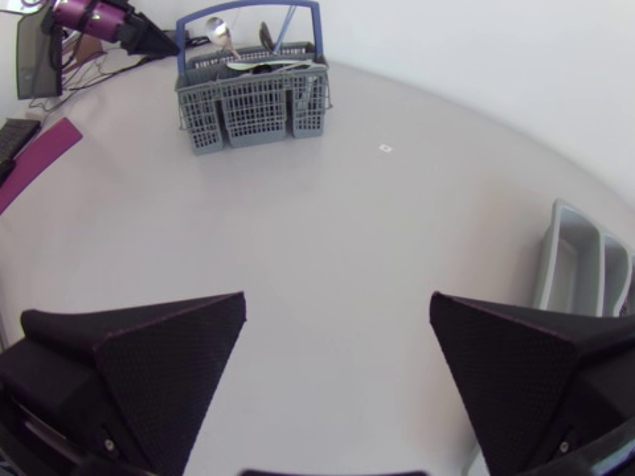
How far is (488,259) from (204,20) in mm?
1094

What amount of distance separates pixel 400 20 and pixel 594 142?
1.637ft

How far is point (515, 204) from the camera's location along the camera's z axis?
37.7cm

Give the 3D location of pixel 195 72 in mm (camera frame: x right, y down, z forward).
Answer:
(-192, -249, 382)

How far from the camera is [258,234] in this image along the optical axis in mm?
343

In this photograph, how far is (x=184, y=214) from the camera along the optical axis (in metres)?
0.36

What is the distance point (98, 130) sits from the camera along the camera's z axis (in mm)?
512

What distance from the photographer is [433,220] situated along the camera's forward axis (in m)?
0.36

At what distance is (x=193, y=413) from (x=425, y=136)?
1.661 ft

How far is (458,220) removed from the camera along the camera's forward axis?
35.7 centimetres

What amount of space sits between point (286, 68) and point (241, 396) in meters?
0.40

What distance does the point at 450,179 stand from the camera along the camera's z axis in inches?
15.96

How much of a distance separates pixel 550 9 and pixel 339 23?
48.5 centimetres

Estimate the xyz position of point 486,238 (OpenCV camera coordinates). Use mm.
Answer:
(212, 3, 339)

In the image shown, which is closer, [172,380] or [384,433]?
[172,380]

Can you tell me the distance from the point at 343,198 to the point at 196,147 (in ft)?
0.79

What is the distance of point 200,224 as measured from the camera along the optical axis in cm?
35.2

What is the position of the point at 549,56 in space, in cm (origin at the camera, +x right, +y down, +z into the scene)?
(43.5, -34.4, 36.3)

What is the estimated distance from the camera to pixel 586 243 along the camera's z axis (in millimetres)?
288

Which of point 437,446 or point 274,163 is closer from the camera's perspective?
point 437,446

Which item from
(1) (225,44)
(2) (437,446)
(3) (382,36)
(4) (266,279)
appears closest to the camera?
(2) (437,446)

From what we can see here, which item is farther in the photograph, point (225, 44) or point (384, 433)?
point (225, 44)

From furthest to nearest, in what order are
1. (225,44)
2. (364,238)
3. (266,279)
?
(225,44) → (364,238) → (266,279)
